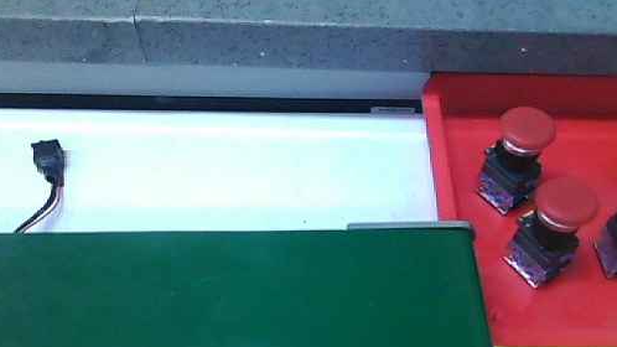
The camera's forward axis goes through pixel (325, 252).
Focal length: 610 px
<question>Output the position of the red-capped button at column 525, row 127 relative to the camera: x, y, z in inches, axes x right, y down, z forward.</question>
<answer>5.3, -3.3, 16.1</answer>
